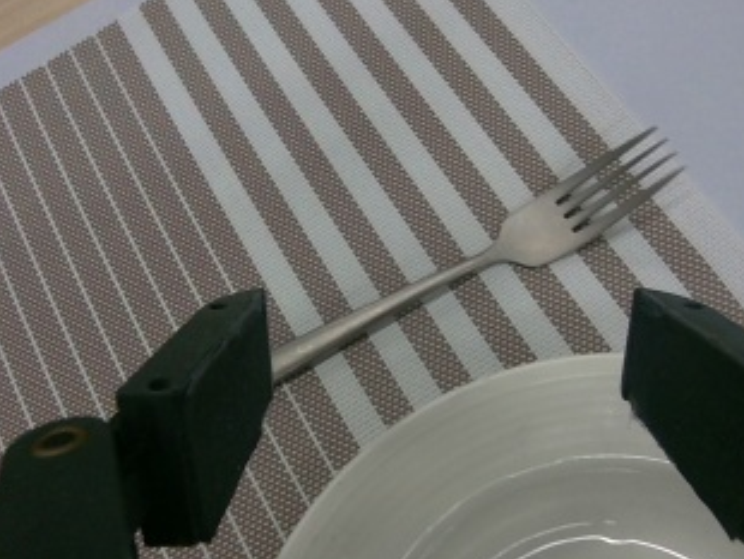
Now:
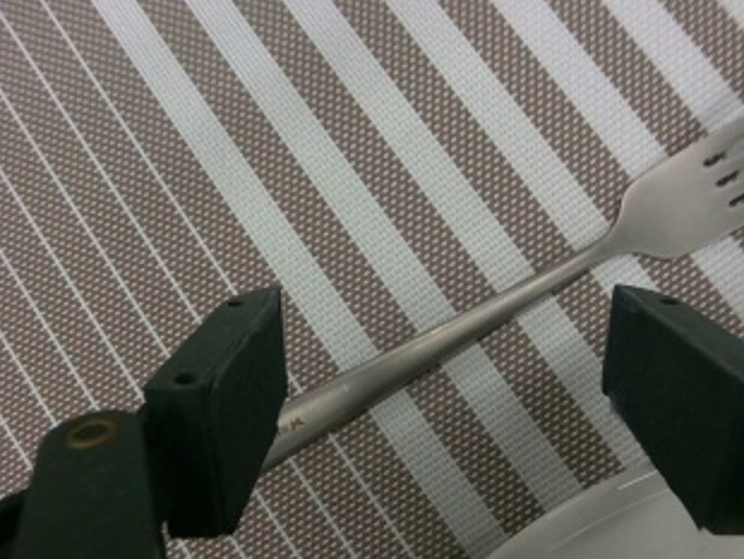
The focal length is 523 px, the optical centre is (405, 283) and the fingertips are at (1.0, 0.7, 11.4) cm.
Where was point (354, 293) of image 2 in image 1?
[311, 284]
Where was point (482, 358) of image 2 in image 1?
[399, 332]
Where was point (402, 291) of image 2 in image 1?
[345, 283]
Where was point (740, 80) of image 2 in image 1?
[578, 143]
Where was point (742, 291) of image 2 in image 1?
[585, 292]
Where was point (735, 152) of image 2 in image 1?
[576, 193]
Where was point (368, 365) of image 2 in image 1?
[314, 333]
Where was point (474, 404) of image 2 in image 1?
[390, 365]
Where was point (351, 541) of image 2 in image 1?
[298, 475]
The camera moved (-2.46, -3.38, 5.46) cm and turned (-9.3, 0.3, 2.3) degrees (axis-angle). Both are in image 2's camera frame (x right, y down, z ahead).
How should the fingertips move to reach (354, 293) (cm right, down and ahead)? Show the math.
Match in image 1: (311, 284)
Lens distortion: small
Without the rotation = (311, 284) rotated by (9.3, -0.3, -2.3) degrees = (305, 202)
Parallax in y = 202 - 293 = -91 px
Pixels from centre = 202 - 283 = -81 px
Depth = (focal length × move down - pixels from centre × move ahead) / parallax = (523 × (-3.38) - (-81) × 5.46) / (-91) = (-1767.74 - (-442.26)) / (-91) = -1325.48 / (-91) = 14.6 cm
Right of the camera = (x - centre x) × depth / focal length = (354 - 405) × 14.6 / 523 = -1.4 cm
Down from the camera = (y - centre y) × depth / focal length = (293 - 283) × 14.6 / 523 = 0.3 cm
From the fingertips = (right, down, depth) - fingertips = (-1.4, 0.3, 14.6) - (1.0, 0.7, 11.4) = (-2.4, -0.4, 3.2) cm
Is that point where the fingertips would close? no
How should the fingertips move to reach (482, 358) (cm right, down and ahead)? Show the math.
Match in image 1: (399, 332)
Lens distortion: small
Without the rotation = (399, 332) rotated by (9.3, -0.3, -2.3) degrees = (397, 247)
Parallax in y = 247 - 358 = -111 px
Pixels from centre = 247 - 283 = -36 px
Depth = (focal length × move down - pixels from centre × move ahead) / parallax = (523 × (-3.38) - (-36) × 5.46) / (-111) = (-1767.74 - (-196.56)) / (-111) = -1571.18 / (-111) = 14.2 cm
Right of the camera = (x - centre x) × depth / focal length = (482 - 405) × 14.2 / 523 = 2.1 cm
Down from the camera = (y - centre y) × depth / focal length = (358 - 283) × 14.2 / 523 = 2.0 cm
From the fingertips = (right, down, depth) - fingertips = (2.1, 2.0, 14.2) - (1.0, 0.7, 11.4) = (1.1, 1.3, 2.8) cm
Is that point where the fingertips would close? no
